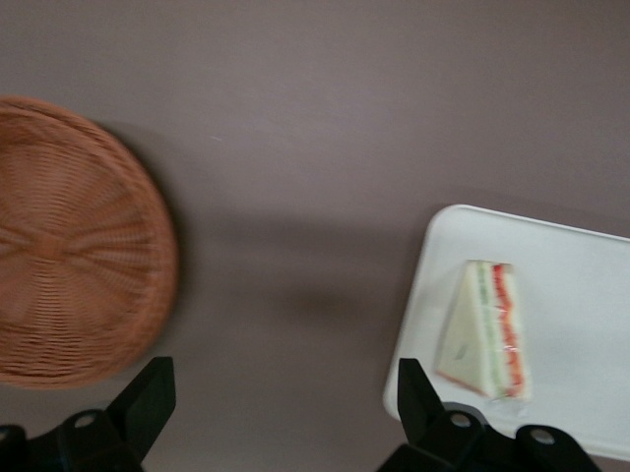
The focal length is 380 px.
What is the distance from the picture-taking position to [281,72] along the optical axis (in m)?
0.389

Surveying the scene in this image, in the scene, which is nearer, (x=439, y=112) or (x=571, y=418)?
(x=439, y=112)

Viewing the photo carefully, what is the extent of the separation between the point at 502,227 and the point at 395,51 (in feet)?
0.716

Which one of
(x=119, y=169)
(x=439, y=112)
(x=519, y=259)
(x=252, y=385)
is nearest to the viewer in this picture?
(x=119, y=169)

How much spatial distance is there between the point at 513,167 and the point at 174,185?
0.364 meters

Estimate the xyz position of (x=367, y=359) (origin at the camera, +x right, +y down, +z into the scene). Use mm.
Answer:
(59, 140, 451)

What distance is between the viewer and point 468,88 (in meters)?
0.390

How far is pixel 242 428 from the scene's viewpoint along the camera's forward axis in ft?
1.542

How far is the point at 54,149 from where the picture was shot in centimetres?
39.1

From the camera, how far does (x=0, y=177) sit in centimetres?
39.8

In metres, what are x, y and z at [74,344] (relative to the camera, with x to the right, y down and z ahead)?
(-0.274, 0.117, 0.428)

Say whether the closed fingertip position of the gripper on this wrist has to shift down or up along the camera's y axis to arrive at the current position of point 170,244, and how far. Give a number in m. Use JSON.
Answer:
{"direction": "up", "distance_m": 0.049}

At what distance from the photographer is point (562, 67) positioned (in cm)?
38.6

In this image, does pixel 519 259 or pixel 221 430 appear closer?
pixel 519 259

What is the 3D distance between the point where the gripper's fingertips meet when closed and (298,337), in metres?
0.289

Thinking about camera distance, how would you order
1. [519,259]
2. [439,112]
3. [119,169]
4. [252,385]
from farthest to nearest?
1. [252,385]
2. [519,259]
3. [439,112]
4. [119,169]

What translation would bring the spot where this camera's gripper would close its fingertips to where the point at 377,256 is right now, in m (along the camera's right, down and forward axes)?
(0.079, -0.036, 0.263)

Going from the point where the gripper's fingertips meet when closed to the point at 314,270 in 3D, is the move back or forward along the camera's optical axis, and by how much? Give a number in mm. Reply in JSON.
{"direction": "forward", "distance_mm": 267}

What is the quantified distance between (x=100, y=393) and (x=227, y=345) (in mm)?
171

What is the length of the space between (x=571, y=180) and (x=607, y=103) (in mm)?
83

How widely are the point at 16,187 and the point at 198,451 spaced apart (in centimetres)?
37.1

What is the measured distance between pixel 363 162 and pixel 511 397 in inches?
10.48

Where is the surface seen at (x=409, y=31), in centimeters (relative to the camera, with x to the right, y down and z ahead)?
(9.2, -21.0, 38.0)

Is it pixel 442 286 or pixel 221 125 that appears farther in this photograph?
pixel 442 286

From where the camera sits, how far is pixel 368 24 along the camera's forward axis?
14.93 inches

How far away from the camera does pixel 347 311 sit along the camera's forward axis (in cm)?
44.0

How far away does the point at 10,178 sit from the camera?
1.308 feet
